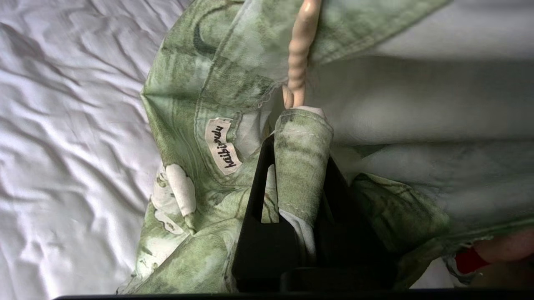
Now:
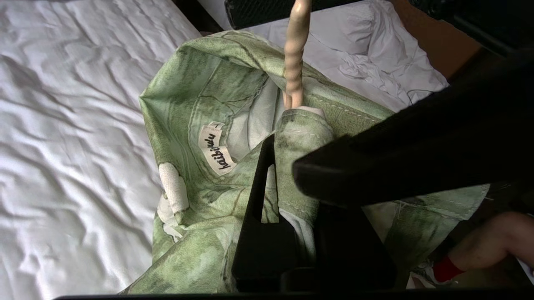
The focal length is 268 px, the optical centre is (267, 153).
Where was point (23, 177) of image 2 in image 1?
[24, 155]
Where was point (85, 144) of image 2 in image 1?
[92, 120]
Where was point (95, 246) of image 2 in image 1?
[105, 232]
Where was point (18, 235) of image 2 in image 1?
[19, 220]
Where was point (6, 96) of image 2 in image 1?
[5, 65]
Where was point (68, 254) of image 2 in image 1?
[75, 242]
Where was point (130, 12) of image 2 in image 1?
out of view
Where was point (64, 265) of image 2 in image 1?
[71, 254]
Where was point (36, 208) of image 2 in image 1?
[39, 190]
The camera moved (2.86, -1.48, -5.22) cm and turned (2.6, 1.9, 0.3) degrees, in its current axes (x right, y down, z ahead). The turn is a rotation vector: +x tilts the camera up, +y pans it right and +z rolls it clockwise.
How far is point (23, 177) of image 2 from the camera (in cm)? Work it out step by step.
Match in image 1: (24, 155)
Lens distortion: small
Corrected for the turn = (24, 155) rotated by (-2.6, -1.9, -0.3) degrees = (7, 169)
Parallax in x = 7 − 23 = -16 px
Pixels from centre = 7 − 267 = -260 px
Depth = (focal length × move right − pixels from centre × move ahead) / parallax = (268 × 2.86 − (-260) × (-5.22)) / (-16) = (766.48 − 1357.2) / (-16) = -590.72 / (-16) = 36.9 cm
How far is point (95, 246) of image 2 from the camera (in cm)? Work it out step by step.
Match in image 1: (105, 232)
Lens distortion: small
Corrected for the turn = (105, 232) rotated by (-2.6, -1.9, -0.3) degrees = (91, 248)
Parallax in x = 91 − 95 = -4 px, too small to triangulate
Estimated depth ≈ 35.9 cm
